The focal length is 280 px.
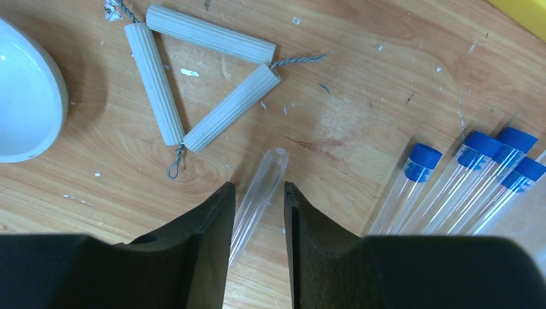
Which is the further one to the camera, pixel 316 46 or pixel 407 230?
pixel 407 230

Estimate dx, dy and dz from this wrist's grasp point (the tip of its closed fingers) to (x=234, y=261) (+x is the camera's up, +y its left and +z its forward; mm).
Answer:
(-48, 17, 22)

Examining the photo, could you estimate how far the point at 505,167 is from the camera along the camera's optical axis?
0.443ft

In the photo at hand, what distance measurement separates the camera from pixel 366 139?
14.0cm

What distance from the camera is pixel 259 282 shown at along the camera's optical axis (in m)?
0.177

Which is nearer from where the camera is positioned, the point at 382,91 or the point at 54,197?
the point at 382,91

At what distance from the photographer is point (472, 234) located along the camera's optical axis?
16.1cm

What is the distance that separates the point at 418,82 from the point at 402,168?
0.045m

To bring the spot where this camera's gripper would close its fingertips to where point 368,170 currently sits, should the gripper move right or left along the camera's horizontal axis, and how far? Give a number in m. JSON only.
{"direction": "right", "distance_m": 0.058}

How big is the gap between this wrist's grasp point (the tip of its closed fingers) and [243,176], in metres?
0.011

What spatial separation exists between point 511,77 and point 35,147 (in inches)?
8.63

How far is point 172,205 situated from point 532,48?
0.628 ft

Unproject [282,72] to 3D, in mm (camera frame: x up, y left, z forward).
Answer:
(37, -6, 129)

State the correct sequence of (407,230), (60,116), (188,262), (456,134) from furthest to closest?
(407,230), (456,134), (60,116), (188,262)

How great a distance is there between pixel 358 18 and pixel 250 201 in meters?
0.105

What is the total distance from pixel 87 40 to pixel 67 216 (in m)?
0.103

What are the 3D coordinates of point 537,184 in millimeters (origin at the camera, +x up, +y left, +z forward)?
(-16, -139, 143)

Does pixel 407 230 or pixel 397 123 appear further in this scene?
pixel 407 230

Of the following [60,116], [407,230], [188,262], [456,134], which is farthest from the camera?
[407,230]

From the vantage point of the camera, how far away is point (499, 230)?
0.154m

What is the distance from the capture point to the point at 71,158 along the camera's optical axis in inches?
5.83

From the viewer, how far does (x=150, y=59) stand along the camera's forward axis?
120mm

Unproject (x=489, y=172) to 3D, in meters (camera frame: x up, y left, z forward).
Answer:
(-0.010, -0.112, 0.140)

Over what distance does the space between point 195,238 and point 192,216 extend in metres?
0.021

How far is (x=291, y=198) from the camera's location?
0.116 metres

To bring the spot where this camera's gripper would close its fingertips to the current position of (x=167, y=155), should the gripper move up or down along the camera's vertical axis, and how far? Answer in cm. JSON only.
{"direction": "up", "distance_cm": 1.8}

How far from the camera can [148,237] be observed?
7.6 cm
